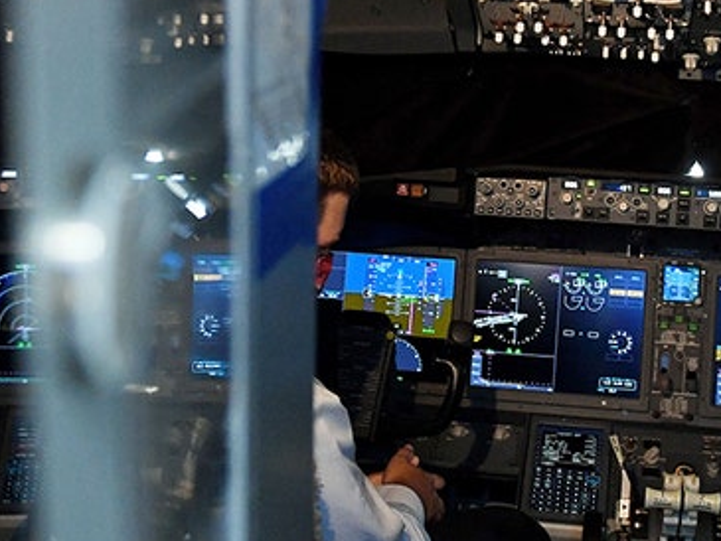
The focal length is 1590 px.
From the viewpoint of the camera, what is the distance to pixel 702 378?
4460 millimetres

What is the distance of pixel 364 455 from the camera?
444 cm

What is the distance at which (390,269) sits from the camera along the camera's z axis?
460cm

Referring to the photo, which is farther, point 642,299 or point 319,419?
point 642,299

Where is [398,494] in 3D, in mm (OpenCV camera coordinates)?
(70, 421, 2985)

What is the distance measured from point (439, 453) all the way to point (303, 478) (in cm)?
320

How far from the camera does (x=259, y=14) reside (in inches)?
35.5

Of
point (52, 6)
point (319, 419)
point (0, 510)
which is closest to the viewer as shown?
point (52, 6)

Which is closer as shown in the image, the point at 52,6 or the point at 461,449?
the point at 52,6

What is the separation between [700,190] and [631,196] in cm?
18

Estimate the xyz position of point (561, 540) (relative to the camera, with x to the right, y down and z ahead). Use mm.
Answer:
(541, 724, 4274)

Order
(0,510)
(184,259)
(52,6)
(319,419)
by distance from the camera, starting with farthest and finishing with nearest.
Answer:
(0,510) → (319,419) → (184,259) → (52,6)

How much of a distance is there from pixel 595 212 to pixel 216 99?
363 cm

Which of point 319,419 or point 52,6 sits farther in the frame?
point 319,419

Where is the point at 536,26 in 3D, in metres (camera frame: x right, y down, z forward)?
(0.49, -0.68, 4.55)

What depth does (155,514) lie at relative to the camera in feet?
2.49

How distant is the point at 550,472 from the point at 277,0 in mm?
3478

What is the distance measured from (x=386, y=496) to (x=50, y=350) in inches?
93.3

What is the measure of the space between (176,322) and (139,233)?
4.5 inches

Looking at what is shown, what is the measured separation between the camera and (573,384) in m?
4.52

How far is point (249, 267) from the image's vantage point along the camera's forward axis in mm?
851

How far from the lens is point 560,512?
4.29 meters

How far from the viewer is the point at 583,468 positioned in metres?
4.38
